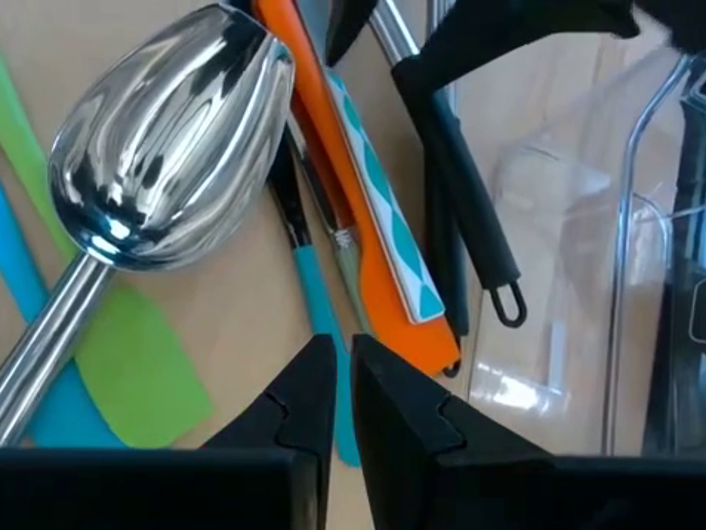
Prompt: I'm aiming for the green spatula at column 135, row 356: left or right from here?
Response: left

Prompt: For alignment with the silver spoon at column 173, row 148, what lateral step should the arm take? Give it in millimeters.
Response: left: 51 mm

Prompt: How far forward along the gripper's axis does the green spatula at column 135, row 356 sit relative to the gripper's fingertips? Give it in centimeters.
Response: 6.7 cm

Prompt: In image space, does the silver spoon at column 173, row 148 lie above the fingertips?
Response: yes

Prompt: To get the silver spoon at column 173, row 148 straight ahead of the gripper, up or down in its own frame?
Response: up

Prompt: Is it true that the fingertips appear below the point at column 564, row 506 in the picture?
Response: no

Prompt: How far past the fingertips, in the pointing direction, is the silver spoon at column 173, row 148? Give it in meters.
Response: 0.070 m

